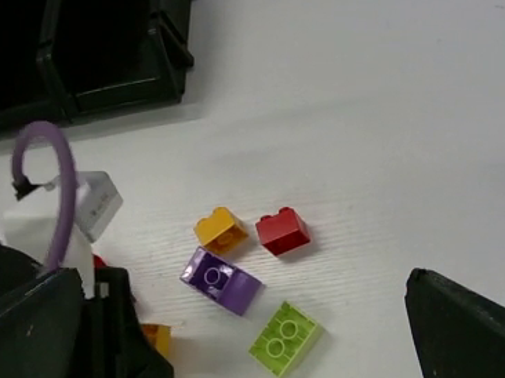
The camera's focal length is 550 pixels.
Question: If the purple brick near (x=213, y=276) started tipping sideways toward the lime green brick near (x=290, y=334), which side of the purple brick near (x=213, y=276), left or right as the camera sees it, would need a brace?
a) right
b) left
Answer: a

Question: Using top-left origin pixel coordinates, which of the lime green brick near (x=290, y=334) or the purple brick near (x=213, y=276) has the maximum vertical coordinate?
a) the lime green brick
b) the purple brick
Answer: a

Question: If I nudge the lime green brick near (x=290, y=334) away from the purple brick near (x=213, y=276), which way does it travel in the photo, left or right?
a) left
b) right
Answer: b

